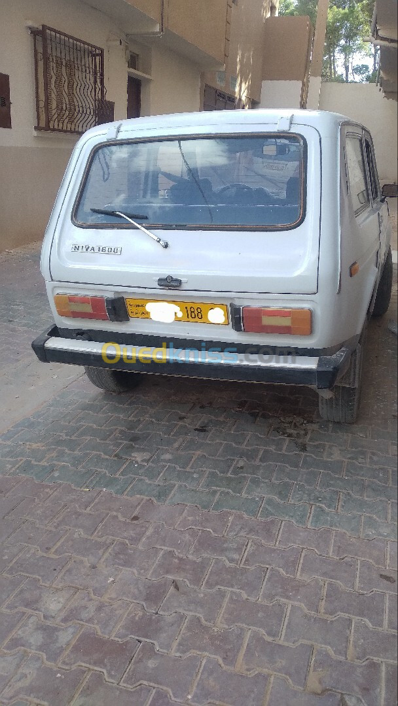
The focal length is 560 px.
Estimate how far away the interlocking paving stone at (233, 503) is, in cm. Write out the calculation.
Opposite edges: (214, 501), (260, 508)
True size ≈ 24.6 cm
Size in pixels = √((260 − 214)² + (508 − 501)²) = 47 px
Depth = focal length × true size ÷ size in pixels = 560 × 24.6 ÷ 47 = 293.1 cm
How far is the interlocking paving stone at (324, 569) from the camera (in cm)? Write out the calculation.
Opposite edges: (300, 566), (356, 574)
True size ≈ 25.0 cm
Size in pixels = √((356 − 300)² + (574 − 566)²) = 57 px
Depth = focal length × true size ÷ size in pixels = 560 × 25.0 ÷ 57 = 245.6 cm
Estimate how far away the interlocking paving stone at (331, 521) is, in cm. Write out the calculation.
Opposite edges: (308, 521), (360, 531)
True size ≈ 26.2 cm
Size in pixels = √((360 − 308)² + (531 − 521)²) = 53 px
Depth = focal length × true size ÷ size in pixels = 560 × 26.2 ÷ 53 = 276.8 cm
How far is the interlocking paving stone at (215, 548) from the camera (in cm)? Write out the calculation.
Opposite edges: (194, 540), (243, 550)
True size ≈ 23.9 cm
Size in pixels = √((243 − 194)² + (550 − 540)²) = 50 px
Depth = focal length × true size ÷ size in pixels = 560 × 23.9 ÷ 50 = 267.7 cm
